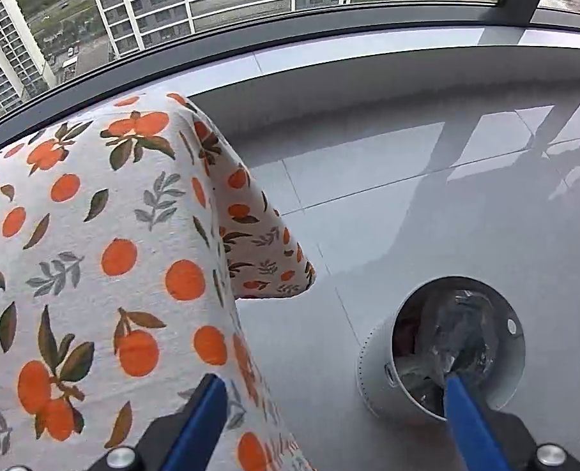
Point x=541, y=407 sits 26.8 inches from the camera.
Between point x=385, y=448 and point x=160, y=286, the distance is 26.3 inches.
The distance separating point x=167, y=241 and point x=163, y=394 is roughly 3.0 inches.
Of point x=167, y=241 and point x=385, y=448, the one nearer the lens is point x=167, y=241.
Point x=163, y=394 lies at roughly 6.2 inches from the camera.
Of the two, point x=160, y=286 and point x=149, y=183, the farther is point x=149, y=183.
